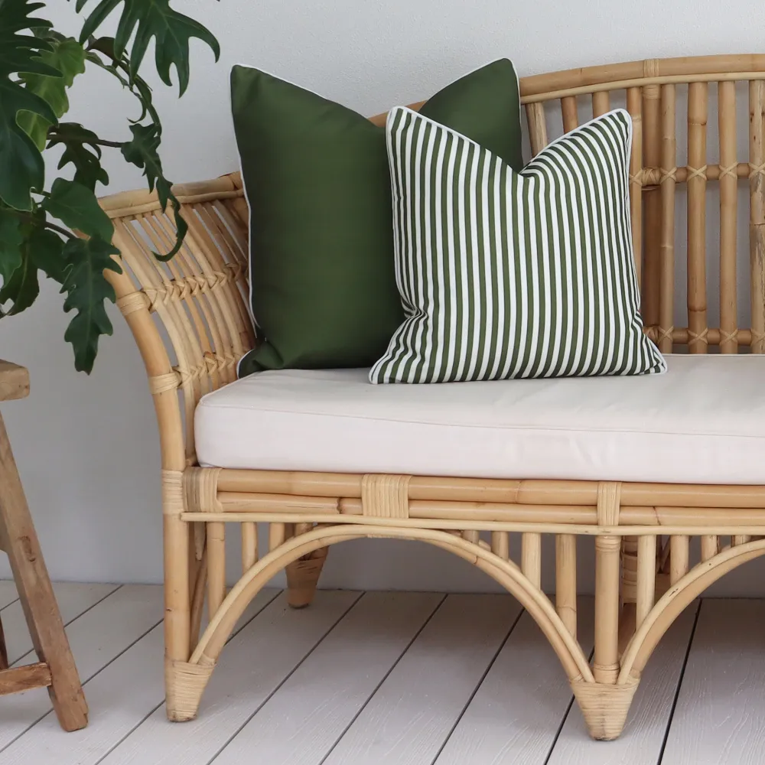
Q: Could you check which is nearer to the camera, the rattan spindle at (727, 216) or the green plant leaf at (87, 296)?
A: The green plant leaf
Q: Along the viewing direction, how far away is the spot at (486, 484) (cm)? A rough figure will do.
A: 254 centimetres
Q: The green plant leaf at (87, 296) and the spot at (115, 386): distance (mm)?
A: 927 millimetres
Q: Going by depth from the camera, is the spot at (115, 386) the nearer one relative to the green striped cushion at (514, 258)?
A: No
